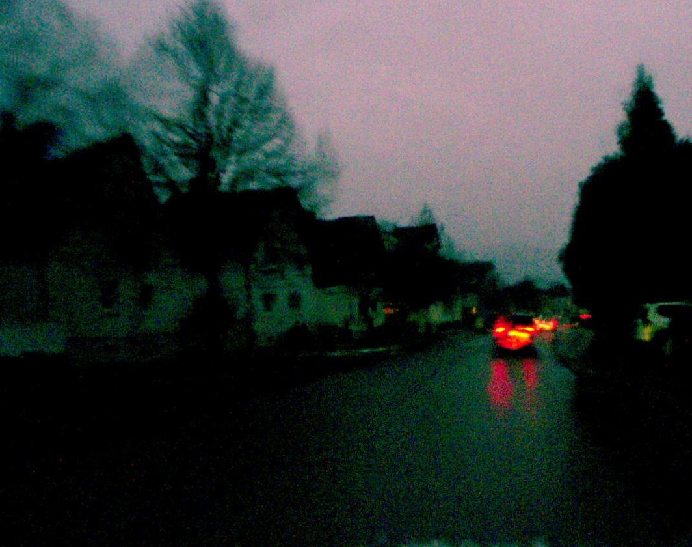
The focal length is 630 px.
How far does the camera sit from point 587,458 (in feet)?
19.7

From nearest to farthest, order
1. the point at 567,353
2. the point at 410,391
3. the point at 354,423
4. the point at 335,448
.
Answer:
1. the point at 335,448
2. the point at 354,423
3. the point at 410,391
4. the point at 567,353

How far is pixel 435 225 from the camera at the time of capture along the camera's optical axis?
173 feet

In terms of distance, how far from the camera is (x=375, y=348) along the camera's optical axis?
32.9 metres

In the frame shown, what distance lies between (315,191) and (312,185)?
1.98m

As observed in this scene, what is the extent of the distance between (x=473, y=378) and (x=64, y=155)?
888 cm

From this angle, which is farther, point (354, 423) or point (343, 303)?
point (343, 303)

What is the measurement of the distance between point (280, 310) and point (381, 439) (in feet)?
110

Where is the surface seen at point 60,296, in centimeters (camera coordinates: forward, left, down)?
(2490, 972, 91)

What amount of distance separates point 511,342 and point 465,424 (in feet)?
55.3

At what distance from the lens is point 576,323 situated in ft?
209

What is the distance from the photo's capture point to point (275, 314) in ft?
132

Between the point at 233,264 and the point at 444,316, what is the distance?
43.1 m

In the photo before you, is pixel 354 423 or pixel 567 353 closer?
pixel 354 423

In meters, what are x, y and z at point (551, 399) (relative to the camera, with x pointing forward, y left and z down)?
(10.44, -3.58, 2.17)

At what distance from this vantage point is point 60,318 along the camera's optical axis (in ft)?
81.3

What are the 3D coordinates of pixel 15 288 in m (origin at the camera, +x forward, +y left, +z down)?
(25.48, 11.41, 0.65)

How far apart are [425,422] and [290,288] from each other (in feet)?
111

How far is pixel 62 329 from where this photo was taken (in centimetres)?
2225

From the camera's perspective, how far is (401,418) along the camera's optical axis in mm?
9215

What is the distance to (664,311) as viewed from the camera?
56.4ft

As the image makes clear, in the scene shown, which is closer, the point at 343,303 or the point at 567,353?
the point at 567,353

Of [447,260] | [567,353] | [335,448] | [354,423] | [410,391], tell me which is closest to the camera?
[335,448]
